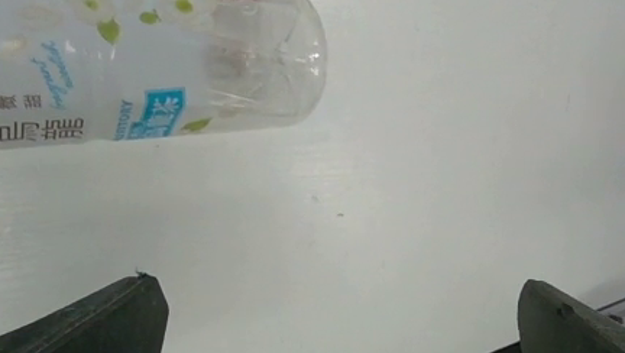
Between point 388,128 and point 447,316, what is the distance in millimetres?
166

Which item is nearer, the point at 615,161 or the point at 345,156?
the point at 345,156

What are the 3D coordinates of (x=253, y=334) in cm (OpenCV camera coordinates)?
(-3.5, 9.4, 37.1)

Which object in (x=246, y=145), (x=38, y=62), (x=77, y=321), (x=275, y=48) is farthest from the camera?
(x=246, y=145)

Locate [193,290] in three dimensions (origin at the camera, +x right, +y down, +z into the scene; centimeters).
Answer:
(-6.4, 6.2, 34.2)

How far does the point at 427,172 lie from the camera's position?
16.81 inches

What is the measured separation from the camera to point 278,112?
290 mm

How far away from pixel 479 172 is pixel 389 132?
0.321 ft

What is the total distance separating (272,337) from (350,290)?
0.204 ft

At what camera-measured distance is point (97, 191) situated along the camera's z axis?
0.303m

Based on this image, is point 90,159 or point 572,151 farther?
point 572,151

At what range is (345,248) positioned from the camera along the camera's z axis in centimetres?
39.7

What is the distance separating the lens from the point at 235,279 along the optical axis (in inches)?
14.00

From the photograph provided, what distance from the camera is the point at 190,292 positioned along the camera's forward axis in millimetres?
341

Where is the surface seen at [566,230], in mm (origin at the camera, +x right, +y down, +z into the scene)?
(227, 48, 544)

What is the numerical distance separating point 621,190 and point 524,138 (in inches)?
6.97

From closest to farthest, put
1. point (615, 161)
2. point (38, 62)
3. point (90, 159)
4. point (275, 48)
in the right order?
point (38, 62), point (275, 48), point (90, 159), point (615, 161)

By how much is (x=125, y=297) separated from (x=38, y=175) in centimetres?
18.1

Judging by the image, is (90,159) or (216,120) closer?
(216,120)

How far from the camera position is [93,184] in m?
0.301

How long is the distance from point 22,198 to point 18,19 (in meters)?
0.096

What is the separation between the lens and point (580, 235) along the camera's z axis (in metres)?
0.561

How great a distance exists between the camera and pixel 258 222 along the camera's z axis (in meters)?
0.357
